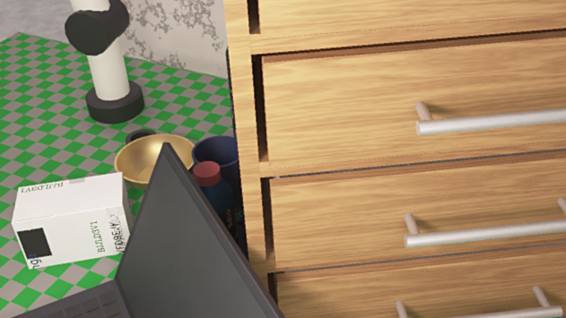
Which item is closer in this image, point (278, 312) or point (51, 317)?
point (278, 312)

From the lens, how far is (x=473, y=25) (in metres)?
0.47

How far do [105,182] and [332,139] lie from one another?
383 mm

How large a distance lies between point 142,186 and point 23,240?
16.3cm

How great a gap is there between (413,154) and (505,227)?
10.2cm

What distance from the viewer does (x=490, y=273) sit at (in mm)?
618

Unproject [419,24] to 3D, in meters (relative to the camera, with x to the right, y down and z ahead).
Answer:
(0.096, -0.095, 0.452)

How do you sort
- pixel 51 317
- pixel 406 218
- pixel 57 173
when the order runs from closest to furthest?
1. pixel 406 218
2. pixel 51 317
3. pixel 57 173

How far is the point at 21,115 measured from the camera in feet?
3.48

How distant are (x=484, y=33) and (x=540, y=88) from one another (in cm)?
6.5

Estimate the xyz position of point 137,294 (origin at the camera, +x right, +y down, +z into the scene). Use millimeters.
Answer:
(-155, 145, 688)

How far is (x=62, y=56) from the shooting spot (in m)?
1.22

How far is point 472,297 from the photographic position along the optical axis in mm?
636

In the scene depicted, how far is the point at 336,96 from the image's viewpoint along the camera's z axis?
1.575 ft

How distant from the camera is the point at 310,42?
1.524 ft

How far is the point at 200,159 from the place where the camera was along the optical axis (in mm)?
838

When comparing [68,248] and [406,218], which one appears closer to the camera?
[406,218]

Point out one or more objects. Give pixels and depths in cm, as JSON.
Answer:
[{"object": "box", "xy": [73, 219], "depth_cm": 74.7}]
